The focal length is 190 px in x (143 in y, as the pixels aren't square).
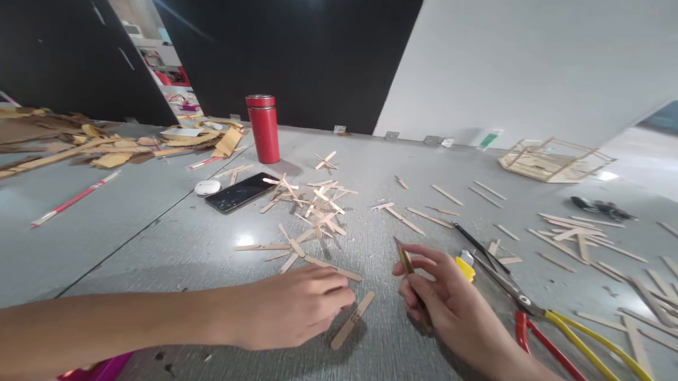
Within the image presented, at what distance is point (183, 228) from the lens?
308mm

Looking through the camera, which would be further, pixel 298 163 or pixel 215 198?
pixel 298 163

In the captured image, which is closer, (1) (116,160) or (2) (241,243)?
(2) (241,243)

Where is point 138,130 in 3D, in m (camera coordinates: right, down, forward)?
(-0.730, -0.289, 0.567)

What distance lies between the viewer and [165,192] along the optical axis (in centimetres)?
36.7

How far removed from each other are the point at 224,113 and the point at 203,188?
65.4cm

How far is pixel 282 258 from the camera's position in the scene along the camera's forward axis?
11.73 inches

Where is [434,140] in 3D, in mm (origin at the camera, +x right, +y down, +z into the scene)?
(377, -270, 812)

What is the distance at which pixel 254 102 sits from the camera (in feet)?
1.260

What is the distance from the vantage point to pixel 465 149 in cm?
81.5

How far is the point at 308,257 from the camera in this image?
0.309m

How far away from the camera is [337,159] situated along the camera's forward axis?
1.976 feet

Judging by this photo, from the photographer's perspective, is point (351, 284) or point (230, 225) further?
point (230, 225)

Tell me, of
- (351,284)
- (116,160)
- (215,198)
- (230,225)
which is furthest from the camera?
(116,160)

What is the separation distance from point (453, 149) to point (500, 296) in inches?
26.55

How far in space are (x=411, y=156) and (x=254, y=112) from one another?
54.6cm

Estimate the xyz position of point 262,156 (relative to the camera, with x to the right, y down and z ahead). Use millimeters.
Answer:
(-222, -129, 505)

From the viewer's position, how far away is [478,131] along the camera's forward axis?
83.1cm

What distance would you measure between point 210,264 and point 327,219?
20.8 cm

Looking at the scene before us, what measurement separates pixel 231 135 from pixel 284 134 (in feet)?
0.717

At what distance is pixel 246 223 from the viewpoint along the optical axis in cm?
34.2

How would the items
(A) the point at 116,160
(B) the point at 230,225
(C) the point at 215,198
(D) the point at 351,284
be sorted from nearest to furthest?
(D) the point at 351,284, (B) the point at 230,225, (C) the point at 215,198, (A) the point at 116,160

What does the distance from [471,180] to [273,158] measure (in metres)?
0.578
